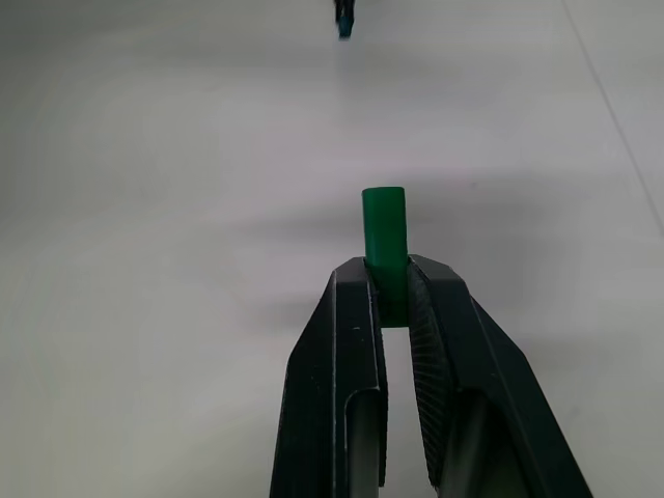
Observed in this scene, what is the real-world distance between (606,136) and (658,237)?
71mm

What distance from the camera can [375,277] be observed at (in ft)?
0.301

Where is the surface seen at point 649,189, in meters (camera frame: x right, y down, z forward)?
(0.199, -0.037, 0.249)

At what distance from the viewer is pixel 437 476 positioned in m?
0.069

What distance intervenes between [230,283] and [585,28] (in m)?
0.315

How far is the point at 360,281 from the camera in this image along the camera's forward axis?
0.078m

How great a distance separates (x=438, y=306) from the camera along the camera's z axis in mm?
70

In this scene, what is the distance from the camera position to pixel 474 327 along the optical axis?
0.067m

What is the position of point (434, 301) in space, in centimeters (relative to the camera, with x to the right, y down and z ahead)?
(1.9, 0.9, 7.2)

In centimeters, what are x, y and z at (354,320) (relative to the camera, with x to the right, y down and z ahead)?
(0.5, 1.2, 6.9)

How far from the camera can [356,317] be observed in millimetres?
70

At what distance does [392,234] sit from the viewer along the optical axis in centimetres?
9.3

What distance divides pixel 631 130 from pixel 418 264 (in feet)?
0.874

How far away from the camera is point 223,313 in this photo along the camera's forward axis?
0.172 metres

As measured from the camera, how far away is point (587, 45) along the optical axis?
11.43 inches
